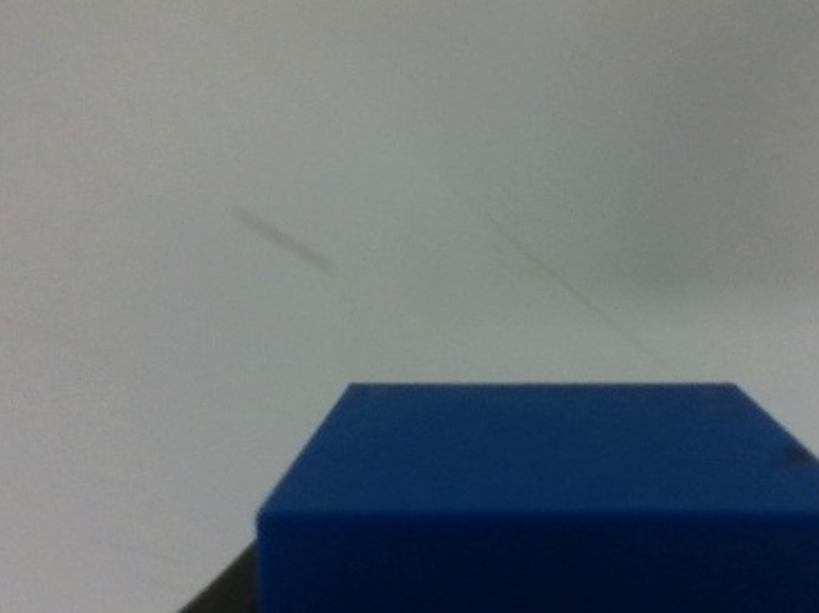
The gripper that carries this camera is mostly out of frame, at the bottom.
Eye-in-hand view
which direction should the robot hand go, and how much, to face the blue cube straight on
Answer in a sentence.
Relative to where the gripper currently aims, the blue cube lies 0.1 centimeters to the right and 1.7 centimeters up.
What distance separates the blue cube from the camera? Answer in a sentence.
The estimated depth of the blue cube from the camera is 9.8 centimeters.
